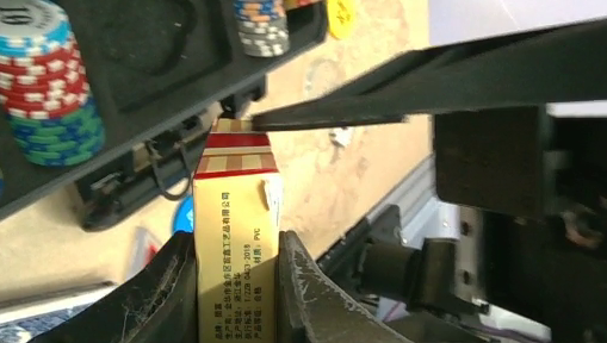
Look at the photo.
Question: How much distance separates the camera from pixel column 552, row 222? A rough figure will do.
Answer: Somewhere near 18 cm.

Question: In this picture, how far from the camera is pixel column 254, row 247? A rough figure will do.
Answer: Depth: 12 cm.

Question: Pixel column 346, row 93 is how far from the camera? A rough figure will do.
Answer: Roughly 19 cm from the viewpoint.

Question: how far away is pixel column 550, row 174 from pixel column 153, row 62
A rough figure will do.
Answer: Best guess: 21 cm.

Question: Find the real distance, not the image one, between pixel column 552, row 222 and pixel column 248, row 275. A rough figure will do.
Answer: Close to 11 cm.

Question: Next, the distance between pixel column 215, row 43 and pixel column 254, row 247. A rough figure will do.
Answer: I'd say 22 cm.

